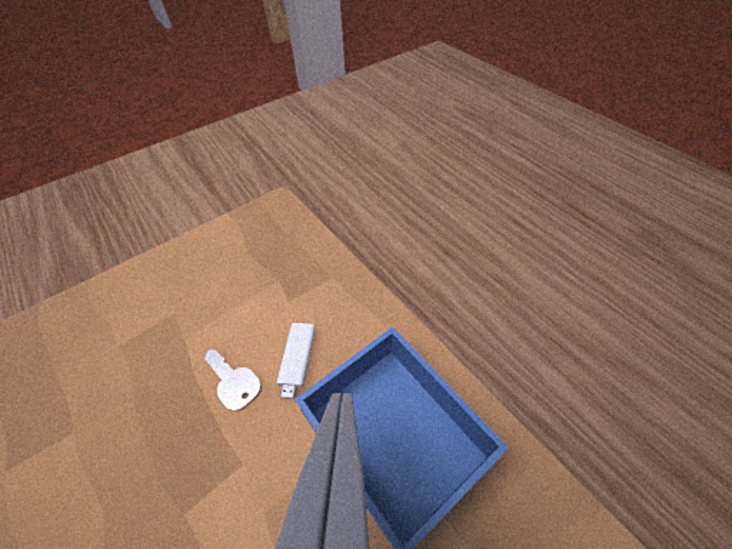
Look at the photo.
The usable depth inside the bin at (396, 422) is 0.9 inches.
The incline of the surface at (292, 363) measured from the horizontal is 1 degree.
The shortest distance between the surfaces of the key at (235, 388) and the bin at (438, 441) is 1.1 inches.
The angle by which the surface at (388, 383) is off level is 0 degrees.
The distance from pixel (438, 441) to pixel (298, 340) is 3.7 inches.
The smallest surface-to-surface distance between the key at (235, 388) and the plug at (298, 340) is 0.4 inches.
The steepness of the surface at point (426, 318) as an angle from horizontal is 1 degree.
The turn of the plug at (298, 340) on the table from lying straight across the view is 84 degrees.
